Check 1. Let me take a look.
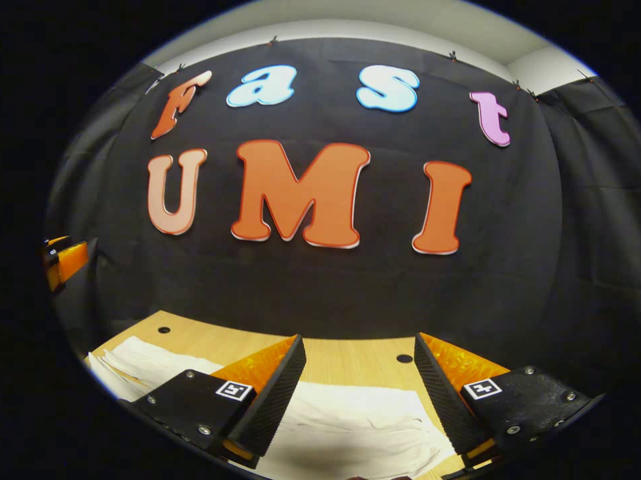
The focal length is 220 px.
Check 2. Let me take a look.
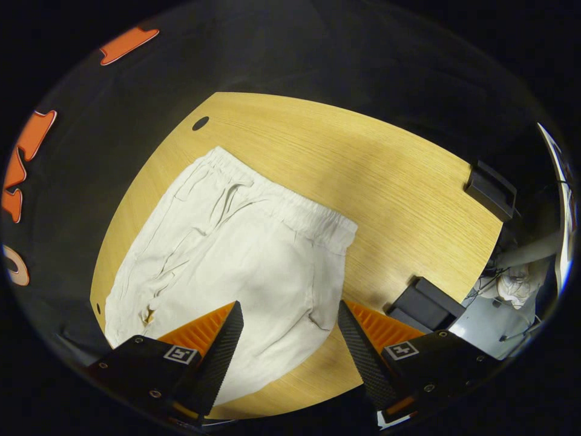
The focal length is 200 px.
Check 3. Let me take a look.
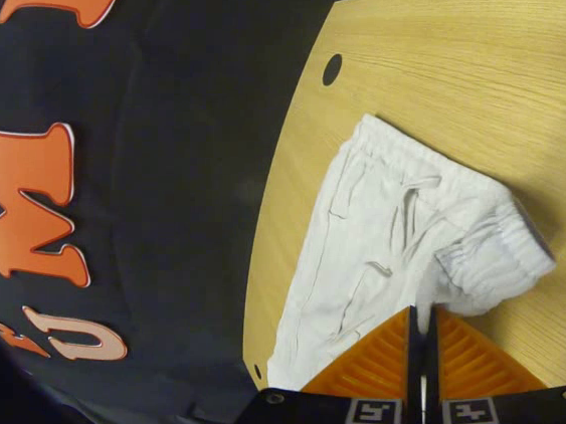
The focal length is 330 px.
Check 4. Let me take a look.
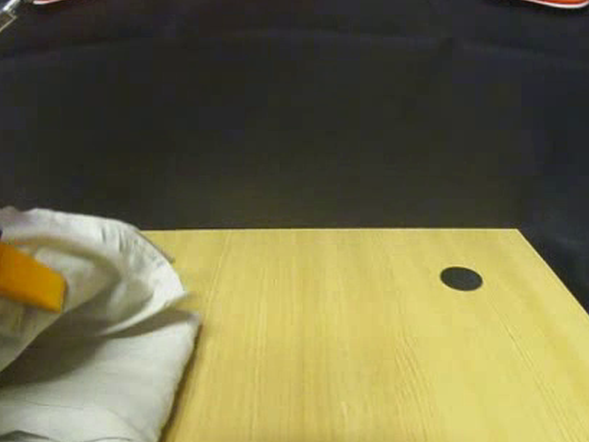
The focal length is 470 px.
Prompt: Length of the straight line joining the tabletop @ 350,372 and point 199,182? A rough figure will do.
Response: It's about 0.35 meters.

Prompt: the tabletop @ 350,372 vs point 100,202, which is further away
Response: The more distant is point 100,202.

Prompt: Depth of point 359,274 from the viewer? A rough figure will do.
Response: The camera is 0.56 meters from point 359,274.

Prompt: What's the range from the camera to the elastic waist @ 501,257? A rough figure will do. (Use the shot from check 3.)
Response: Estimated at 0.13 meters.

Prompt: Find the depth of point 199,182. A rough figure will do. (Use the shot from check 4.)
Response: Maybe 0.60 meters.

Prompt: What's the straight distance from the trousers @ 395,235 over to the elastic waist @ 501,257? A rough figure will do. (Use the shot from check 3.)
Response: ~0.13 meters

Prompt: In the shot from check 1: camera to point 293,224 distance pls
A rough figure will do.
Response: Roughly 0.55 meters.

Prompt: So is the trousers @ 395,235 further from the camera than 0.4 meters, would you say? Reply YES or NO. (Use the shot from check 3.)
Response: NO

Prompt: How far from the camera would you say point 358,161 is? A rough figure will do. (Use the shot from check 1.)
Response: Estimated at 0.52 meters.

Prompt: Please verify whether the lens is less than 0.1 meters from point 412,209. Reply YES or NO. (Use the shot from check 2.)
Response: NO

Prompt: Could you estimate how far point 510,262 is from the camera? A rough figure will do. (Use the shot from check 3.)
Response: About 0.12 meters from the camera.

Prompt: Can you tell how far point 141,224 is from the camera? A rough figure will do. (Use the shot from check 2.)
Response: About 0.34 meters.

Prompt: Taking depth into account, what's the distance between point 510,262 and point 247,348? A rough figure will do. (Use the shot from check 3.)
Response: About 0.84 meters.

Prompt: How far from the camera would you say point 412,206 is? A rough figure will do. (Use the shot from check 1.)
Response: I'd say 0.54 meters.

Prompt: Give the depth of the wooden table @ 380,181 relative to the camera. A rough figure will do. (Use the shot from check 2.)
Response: Maybe 0.21 meters.

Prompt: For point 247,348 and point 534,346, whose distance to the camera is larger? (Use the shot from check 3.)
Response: Point 247,348 is deeper.

